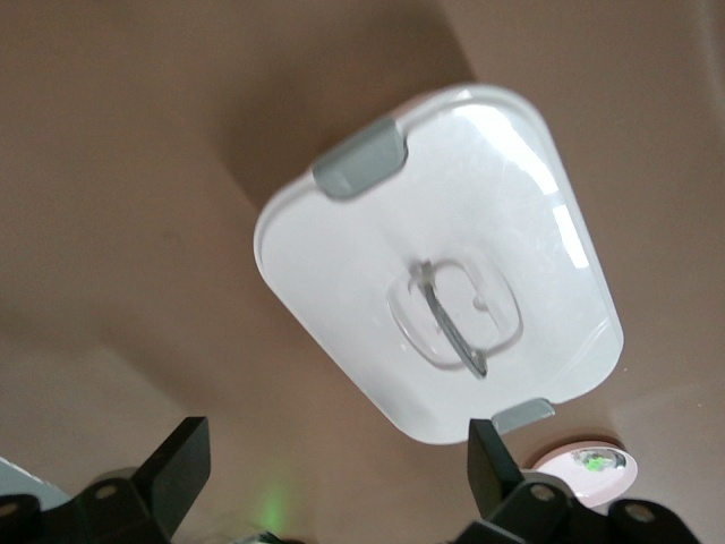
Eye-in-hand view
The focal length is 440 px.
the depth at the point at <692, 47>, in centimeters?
40.5
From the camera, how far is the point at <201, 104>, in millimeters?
418
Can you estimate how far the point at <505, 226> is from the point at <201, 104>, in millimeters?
305
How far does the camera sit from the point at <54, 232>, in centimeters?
48.6
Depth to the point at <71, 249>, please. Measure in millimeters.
498
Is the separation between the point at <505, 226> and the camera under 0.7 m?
Yes.
